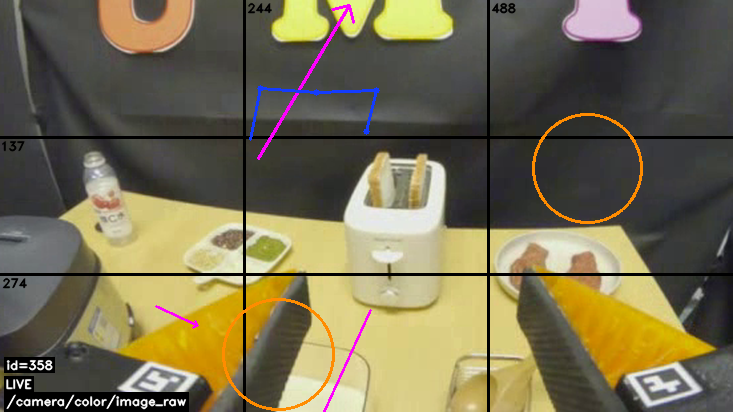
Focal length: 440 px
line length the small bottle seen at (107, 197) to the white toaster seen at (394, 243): 20.7 inches
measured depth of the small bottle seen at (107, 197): 27.1 inches
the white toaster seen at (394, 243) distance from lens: 22.0 inches
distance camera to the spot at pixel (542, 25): 29.3 inches
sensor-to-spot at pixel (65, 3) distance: 31.4 inches
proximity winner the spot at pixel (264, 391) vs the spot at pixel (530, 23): the spot at pixel (264, 391)
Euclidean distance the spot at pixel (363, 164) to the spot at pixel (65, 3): 36.3 inches
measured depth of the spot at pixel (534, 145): 34.2 inches
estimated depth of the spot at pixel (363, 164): 37.1 inches
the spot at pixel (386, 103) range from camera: 34.4 inches
